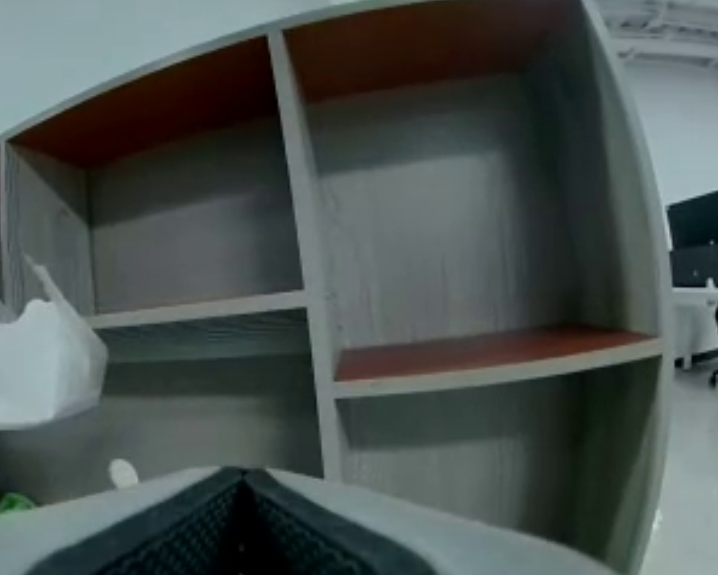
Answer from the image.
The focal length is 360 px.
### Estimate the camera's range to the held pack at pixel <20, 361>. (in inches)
5.1 inches.

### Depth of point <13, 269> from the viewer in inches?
10.0 inches.

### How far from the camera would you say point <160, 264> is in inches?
15.0 inches.

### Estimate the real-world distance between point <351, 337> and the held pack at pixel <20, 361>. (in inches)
11.5 inches.

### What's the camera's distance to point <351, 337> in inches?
14.7 inches.

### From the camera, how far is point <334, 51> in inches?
11.2 inches.

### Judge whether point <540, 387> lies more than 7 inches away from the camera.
Yep.

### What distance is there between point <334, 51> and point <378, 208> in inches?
6.0 inches.

